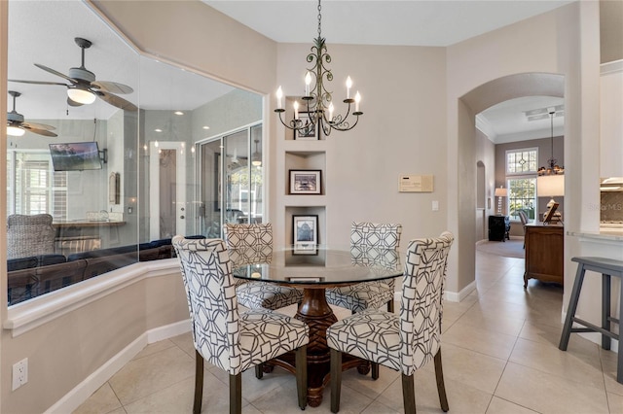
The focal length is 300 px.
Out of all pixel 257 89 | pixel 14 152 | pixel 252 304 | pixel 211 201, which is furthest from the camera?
pixel 211 201

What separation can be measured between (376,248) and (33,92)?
2.84 metres

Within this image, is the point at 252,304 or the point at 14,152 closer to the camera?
the point at 14,152

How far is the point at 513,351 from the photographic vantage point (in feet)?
7.64

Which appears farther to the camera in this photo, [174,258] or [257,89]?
[257,89]

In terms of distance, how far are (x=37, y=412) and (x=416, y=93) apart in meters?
4.13

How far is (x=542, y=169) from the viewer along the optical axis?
723cm

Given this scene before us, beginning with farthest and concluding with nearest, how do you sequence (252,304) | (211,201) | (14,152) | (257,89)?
(211,201) > (257,89) > (252,304) > (14,152)

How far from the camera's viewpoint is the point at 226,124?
4008 mm

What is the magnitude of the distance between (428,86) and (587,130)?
1595 mm

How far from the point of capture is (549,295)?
3.74 metres

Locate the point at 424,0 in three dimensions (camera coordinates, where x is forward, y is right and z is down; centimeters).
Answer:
(278, 107, -195)

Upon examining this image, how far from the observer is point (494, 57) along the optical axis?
3232mm

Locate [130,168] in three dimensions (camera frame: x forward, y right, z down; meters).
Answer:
(2.84, -1.74, -0.37)

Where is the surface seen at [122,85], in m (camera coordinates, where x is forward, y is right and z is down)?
(2.69, -1.73, -1.11)

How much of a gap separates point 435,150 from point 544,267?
2260 millimetres

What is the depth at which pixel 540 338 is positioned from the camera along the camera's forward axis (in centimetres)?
255

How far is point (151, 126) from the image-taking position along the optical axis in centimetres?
331

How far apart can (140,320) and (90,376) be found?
567 mm

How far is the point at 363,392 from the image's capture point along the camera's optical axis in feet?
6.01

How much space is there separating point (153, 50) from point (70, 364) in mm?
2331

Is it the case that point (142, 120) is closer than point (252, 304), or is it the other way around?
point (252, 304)

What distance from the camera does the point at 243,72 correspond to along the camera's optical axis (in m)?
3.14
